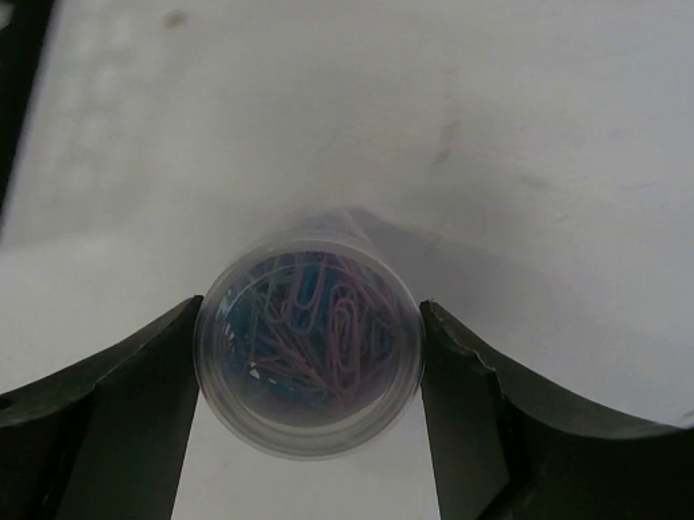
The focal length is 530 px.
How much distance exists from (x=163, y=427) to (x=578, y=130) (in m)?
0.157

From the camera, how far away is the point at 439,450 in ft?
0.404

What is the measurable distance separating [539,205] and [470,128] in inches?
1.42

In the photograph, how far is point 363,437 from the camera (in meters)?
0.138

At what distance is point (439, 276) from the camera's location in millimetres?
197

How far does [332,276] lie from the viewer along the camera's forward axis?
135 millimetres

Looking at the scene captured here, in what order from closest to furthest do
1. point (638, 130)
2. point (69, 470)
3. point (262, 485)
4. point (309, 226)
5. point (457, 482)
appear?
point (69, 470)
point (457, 482)
point (638, 130)
point (309, 226)
point (262, 485)

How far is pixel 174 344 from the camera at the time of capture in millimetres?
117

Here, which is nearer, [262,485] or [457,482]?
[457,482]

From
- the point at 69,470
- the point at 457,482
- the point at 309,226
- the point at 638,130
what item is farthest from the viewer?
the point at 309,226

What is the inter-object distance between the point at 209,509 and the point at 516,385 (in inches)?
7.73

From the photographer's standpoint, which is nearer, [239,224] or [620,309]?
[620,309]

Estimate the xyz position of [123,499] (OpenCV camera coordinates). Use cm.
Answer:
(-3.9, 4.1, 9.0)

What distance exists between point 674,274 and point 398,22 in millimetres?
129

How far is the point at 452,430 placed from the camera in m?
0.110

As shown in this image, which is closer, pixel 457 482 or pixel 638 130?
pixel 457 482

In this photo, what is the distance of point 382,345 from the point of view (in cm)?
13.7

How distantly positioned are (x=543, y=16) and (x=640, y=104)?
4.3cm

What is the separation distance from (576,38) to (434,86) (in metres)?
0.048

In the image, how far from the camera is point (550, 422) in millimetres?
68

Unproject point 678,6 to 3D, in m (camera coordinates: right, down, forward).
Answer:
(0.105, -0.081, 0.167)

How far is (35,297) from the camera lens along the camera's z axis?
236 millimetres

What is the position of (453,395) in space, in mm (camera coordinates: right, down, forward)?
(22, 28, 108)
